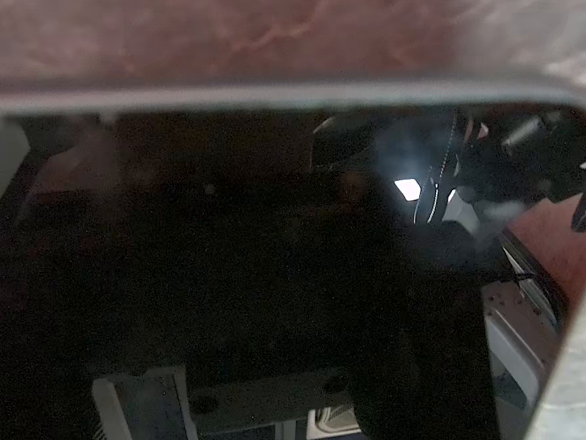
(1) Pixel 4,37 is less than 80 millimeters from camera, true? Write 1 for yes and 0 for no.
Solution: 1
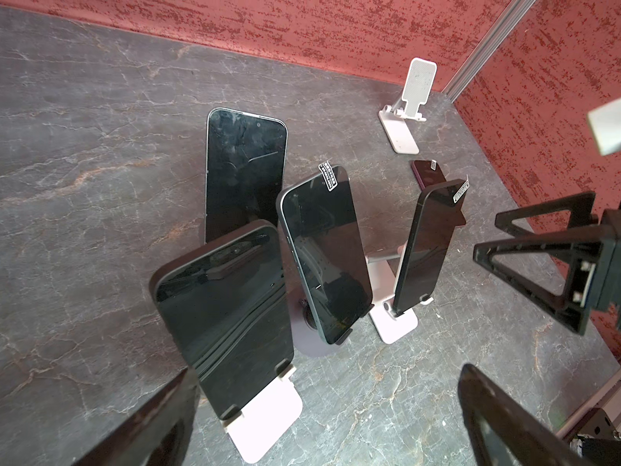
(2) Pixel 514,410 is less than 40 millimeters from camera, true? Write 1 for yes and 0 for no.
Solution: 0
